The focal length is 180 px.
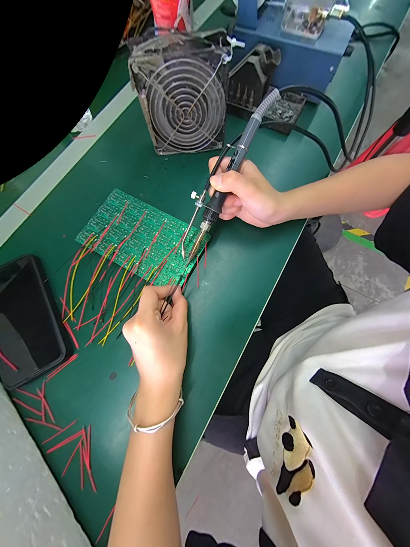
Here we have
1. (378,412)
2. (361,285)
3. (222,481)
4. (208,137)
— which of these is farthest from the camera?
(361,285)

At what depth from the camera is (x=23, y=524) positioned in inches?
6.32

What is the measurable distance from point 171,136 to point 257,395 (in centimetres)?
47.6

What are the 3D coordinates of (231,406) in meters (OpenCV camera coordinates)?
(0.054, 0.266, 0.355)

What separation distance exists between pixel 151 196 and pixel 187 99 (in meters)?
0.138

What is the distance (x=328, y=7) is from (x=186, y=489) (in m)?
1.505

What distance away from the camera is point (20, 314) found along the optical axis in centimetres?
30.2

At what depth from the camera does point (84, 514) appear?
19.8cm

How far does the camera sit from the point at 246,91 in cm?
30.0

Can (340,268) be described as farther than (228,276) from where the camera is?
Yes

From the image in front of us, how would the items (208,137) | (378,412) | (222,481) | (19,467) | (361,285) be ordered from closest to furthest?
(378,412) → (19,467) → (208,137) → (222,481) → (361,285)

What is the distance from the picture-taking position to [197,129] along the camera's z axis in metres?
0.276

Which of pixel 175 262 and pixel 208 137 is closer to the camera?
pixel 175 262

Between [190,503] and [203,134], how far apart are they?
1.325m

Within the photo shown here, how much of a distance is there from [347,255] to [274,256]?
3.518ft

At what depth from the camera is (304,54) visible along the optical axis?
287 mm

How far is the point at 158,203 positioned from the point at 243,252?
0.162 m

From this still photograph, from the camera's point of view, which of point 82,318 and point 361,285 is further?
point 361,285

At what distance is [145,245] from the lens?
259 mm

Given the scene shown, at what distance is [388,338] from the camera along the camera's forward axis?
190mm

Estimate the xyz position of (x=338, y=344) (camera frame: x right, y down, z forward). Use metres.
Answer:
(0.177, 0.094, 0.234)

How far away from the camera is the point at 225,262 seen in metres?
0.264

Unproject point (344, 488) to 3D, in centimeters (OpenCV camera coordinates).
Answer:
(10.5, 16.1, 13.3)
